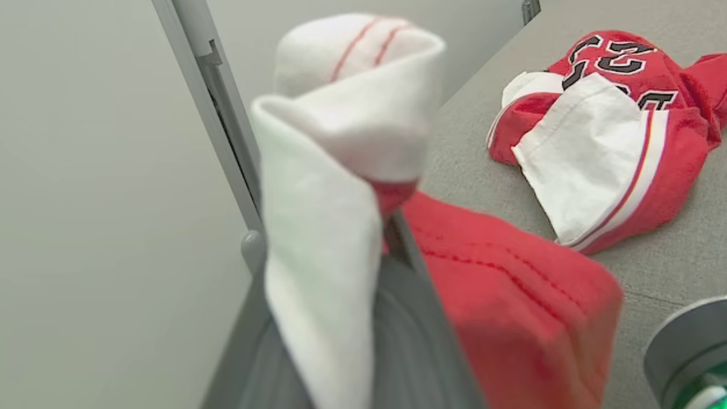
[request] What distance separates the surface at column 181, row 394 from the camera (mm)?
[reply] approx. 744 millimeters
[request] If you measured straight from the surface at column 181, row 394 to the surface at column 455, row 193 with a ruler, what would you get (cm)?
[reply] approx. 45.2 centimeters
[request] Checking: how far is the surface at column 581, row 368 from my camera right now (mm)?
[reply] approx. 111 millimeters
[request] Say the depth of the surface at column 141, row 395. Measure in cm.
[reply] approx. 69.4 centimeters
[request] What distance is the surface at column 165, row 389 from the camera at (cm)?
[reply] approx. 72.2 centimeters
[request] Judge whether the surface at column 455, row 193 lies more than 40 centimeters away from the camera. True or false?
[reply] true
